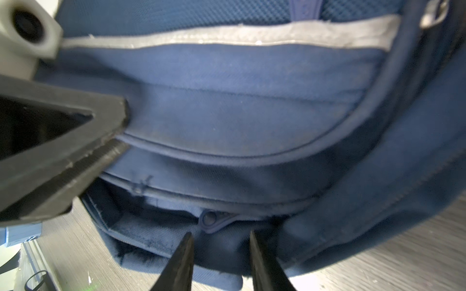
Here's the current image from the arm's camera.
> On a centred gripper, which side is a bumper pad against the grey reflective strip at pixel (372, 32) least needed, left or right?
left
> Sorting detections by x ascending, would the grey reflective strip at pixel (372, 32) come before or after an object sitting exactly at the image centre?
after
